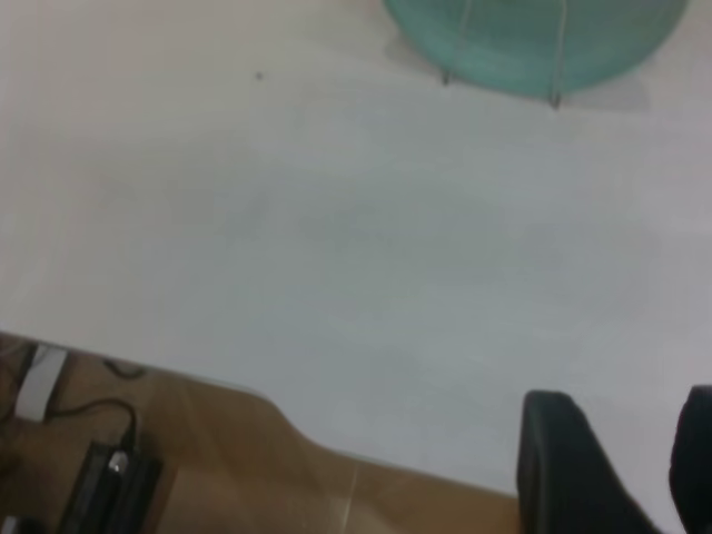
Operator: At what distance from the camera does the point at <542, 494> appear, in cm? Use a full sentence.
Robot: The point at <542, 494> lies at roughly 9 centimeters from the camera.
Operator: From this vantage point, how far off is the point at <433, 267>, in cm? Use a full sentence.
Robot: The point at <433, 267> appears at a camera distance of 47 centimeters.
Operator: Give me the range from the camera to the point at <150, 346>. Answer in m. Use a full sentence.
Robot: From where the picture was taken, the point at <150, 346> is about 0.47 meters away.
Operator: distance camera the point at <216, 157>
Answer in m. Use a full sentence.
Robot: Looking through the camera, the point at <216, 157> is about 0.52 meters away.
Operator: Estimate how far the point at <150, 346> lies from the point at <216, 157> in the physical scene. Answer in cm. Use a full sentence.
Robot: A string stretched from the point at <216, 157> to the point at <150, 346> would measure 15 centimeters.
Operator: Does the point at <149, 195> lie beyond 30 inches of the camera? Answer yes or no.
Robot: no
